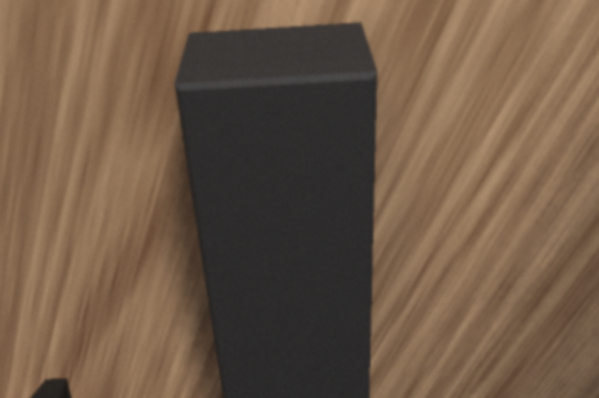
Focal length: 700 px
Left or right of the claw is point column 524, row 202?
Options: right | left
right
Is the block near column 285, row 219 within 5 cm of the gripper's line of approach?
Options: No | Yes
Yes
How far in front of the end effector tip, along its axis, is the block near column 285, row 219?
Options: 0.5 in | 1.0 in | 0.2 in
1.0 in
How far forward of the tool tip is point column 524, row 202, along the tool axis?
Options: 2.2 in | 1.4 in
2.2 in
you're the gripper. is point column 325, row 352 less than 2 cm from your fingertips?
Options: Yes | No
No
